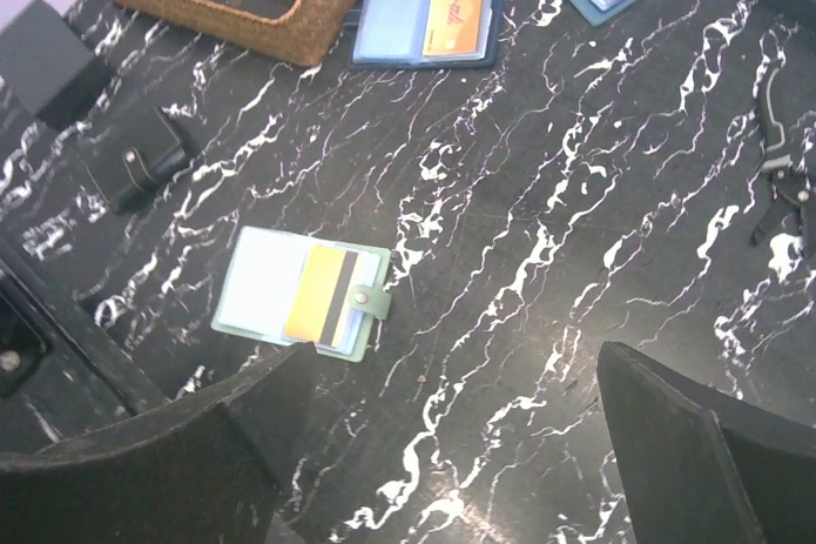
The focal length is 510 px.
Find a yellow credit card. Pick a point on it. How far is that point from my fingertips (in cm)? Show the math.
Where the fingertips would meet: at (457, 352), depth ≈ 14.9 cm
Yellow credit card: at (446, 24), depth ≈ 50.7 cm
Ahead = object depth - fingertip depth = 50.7 - 14.9 = 35.8 cm
Right of the fingertips ≈ -1.5 cm
Down from the fingertips ≈ -28.2 cm
Distance = √(ahead² + right² + down²) = √(35.8² + (-1.5)² + (-28.2)²) = 45.6 cm
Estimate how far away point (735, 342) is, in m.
0.382
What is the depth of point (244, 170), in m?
0.524
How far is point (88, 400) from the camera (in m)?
0.493
